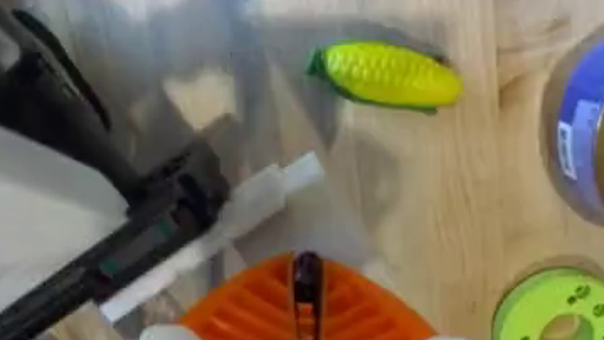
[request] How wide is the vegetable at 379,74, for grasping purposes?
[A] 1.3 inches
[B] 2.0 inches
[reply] A
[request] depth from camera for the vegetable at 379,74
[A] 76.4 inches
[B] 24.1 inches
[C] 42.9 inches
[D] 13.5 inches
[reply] D
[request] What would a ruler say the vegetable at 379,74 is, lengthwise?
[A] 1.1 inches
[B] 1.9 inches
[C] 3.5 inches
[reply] C
